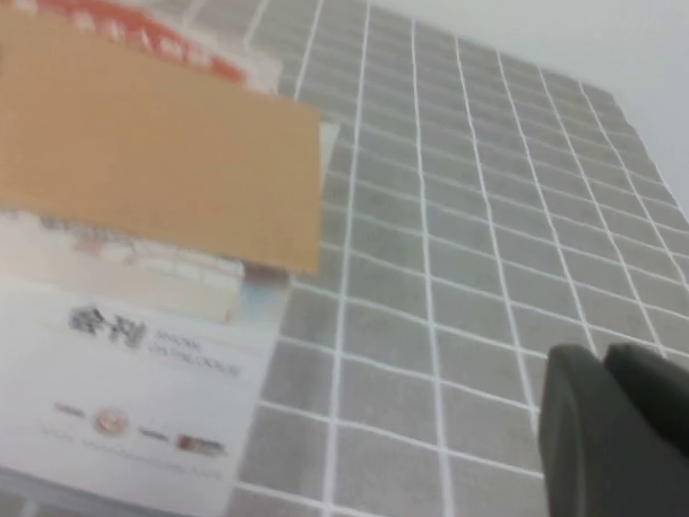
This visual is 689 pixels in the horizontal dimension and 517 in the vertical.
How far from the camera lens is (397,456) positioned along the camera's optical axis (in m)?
0.274

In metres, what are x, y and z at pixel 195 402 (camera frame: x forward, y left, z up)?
(0.257, 0.056, -0.054)

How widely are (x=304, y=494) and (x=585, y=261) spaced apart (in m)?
0.270

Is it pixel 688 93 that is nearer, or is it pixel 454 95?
pixel 454 95

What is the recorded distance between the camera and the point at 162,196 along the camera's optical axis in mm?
294

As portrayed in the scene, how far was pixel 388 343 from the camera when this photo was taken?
0.323 m

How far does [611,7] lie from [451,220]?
1.283ft

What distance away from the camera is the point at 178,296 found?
0.921 ft

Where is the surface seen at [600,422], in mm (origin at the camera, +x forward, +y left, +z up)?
(88, -33, -21)

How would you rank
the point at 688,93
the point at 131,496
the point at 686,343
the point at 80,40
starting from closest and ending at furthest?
1. the point at 131,496
2. the point at 80,40
3. the point at 686,343
4. the point at 688,93

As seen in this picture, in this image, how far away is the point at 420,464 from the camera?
10.80 inches

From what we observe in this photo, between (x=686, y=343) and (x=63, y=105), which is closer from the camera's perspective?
(x=63, y=105)

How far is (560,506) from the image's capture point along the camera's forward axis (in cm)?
10.6

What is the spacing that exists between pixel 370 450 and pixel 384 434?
0.011m

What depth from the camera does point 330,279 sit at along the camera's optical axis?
0.346 metres

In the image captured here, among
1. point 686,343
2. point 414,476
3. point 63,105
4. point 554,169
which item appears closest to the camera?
point 414,476

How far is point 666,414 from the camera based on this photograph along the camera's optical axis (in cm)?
9.5

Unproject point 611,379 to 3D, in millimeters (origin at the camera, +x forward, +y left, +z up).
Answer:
(100, -38, -18)

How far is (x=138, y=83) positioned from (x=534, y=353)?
244mm

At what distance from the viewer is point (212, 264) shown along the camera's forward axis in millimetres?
284

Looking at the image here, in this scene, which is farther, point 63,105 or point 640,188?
point 640,188

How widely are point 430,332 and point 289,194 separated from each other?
98mm

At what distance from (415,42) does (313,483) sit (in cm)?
50.9
